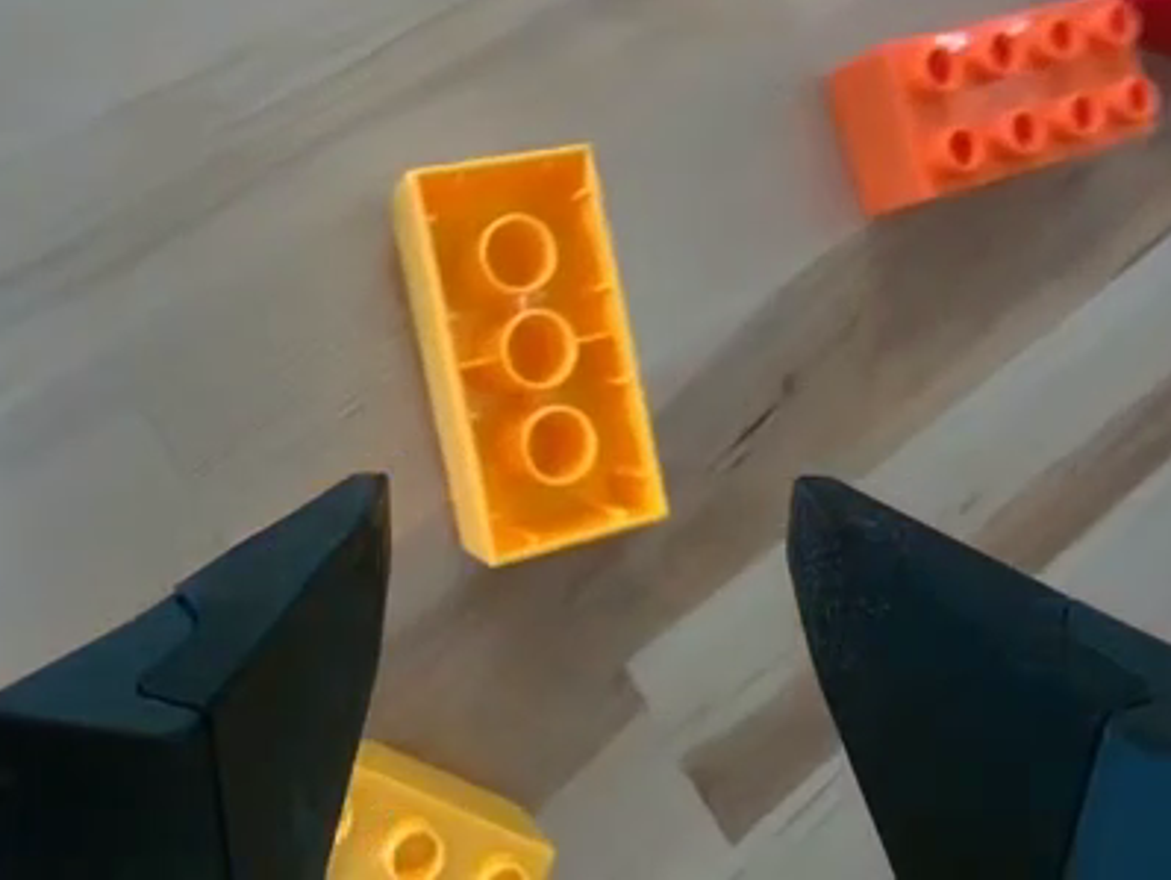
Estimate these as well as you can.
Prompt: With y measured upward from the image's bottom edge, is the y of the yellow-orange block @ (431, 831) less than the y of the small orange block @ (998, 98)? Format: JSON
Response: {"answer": "yes"}

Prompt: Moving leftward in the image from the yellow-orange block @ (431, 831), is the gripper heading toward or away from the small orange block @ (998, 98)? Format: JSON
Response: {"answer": "away from"}

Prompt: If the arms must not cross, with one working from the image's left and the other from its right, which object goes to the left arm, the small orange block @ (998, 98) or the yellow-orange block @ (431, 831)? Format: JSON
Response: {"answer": "the yellow-orange block"}

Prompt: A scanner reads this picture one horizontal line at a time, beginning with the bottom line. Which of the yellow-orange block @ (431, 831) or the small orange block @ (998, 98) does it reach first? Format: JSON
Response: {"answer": "the yellow-orange block"}

